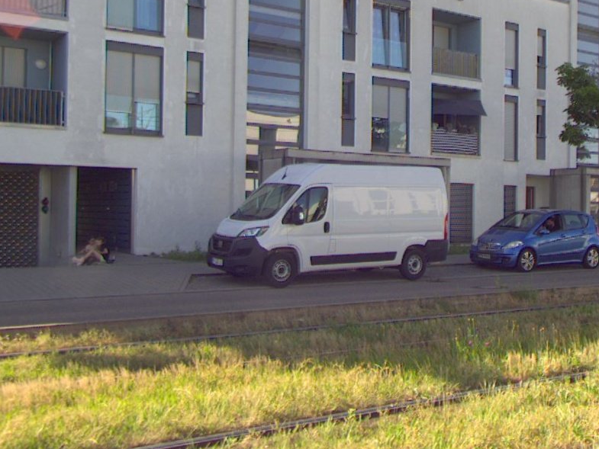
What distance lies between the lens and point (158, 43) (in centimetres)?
2173

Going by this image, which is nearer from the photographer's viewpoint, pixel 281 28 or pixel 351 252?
pixel 351 252

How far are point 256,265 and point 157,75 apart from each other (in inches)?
350

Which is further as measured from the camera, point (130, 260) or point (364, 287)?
point (130, 260)

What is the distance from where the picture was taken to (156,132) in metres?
21.8

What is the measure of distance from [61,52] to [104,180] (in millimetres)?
4536

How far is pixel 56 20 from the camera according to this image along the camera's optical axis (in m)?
20.3

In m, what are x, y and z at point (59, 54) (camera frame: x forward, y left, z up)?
(20.40, 6.43, 4.42)

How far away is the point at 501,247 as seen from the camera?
62.3 ft

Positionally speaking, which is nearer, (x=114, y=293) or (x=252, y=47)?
(x=114, y=293)

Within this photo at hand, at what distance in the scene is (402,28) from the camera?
87.7 feet

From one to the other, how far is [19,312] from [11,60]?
44.3 ft

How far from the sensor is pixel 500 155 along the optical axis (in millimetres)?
29193

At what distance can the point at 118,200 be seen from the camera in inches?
881

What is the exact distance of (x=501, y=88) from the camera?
95.9ft

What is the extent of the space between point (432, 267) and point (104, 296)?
8.74m

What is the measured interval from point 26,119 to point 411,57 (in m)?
13.4

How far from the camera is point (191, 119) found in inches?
882

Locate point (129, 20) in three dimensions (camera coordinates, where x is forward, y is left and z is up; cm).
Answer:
(2142, 483, 560)

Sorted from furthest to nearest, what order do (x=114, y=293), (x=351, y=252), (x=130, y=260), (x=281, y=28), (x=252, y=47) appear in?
1. (x=281, y=28)
2. (x=252, y=47)
3. (x=130, y=260)
4. (x=351, y=252)
5. (x=114, y=293)

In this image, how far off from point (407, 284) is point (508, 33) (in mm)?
19122

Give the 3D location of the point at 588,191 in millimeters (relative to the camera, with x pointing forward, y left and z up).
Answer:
(33179, -13034, 1423)

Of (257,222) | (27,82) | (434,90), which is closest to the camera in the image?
(257,222)
